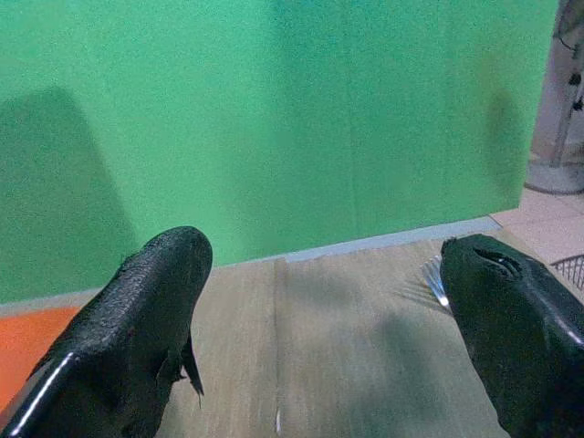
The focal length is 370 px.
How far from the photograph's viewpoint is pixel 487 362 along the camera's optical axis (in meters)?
0.08

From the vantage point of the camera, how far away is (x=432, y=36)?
0.28 m

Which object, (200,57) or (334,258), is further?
(334,258)

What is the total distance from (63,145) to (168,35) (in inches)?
4.72

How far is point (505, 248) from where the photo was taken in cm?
8.1

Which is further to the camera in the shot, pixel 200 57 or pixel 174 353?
pixel 200 57

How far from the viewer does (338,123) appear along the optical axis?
1.000 feet

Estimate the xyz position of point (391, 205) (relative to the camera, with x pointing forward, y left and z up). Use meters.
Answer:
(0.351, -0.093, 0.016)

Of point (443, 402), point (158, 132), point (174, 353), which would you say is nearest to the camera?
point (174, 353)

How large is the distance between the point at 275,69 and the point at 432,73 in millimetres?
125

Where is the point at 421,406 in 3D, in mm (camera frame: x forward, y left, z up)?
(223, -77, -111)

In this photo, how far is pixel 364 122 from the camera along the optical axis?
30.7 centimetres

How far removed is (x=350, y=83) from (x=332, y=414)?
23.5 cm

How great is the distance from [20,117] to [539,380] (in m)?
0.34

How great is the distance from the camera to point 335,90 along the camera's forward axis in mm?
291

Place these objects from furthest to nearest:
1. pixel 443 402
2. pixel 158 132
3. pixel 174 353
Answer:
1. pixel 158 132
2. pixel 443 402
3. pixel 174 353

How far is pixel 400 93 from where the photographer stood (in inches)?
11.74

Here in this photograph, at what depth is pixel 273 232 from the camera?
35.0 centimetres

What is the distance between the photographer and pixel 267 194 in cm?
33.0

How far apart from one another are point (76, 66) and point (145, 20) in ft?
0.20

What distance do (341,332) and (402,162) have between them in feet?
0.52

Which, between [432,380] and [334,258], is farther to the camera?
[334,258]

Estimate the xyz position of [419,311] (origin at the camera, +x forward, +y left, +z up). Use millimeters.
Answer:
(284, -96, -68)
